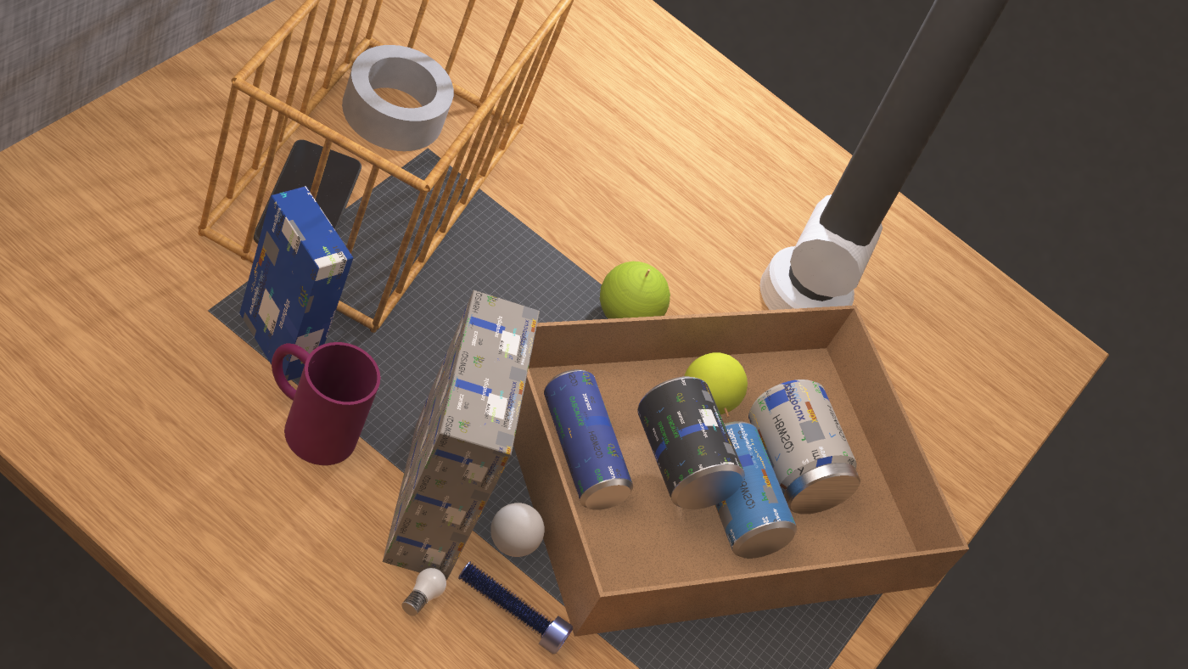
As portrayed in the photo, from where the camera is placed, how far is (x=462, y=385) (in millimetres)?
1451

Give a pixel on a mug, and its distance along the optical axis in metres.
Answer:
[321, 416], 1.556 metres

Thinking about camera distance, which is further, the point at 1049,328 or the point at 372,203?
the point at 1049,328

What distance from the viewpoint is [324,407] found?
5.073ft

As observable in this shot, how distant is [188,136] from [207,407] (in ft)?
1.112

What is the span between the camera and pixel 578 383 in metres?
1.698

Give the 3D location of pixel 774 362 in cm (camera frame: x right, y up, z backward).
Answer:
(19.4, -3.1, -187.1)

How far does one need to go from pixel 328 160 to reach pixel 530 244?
0.231 metres

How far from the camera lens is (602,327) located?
173.6 centimetres

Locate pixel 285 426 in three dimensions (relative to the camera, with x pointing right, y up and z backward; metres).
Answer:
(-0.287, -0.086, -1.620)

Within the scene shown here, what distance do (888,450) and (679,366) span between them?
0.768 feet

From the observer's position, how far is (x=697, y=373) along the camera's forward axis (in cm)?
175.7

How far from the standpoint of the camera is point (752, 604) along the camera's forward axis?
165.3 centimetres

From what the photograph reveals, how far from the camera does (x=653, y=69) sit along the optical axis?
2105 millimetres

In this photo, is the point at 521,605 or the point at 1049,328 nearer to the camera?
the point at 521,605

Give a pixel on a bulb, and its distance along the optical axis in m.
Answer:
(424, 590), 1.543 m

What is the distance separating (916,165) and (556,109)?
1315 mm

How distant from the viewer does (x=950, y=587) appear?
2.590m

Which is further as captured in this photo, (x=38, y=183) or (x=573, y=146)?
(x=573, y=146)
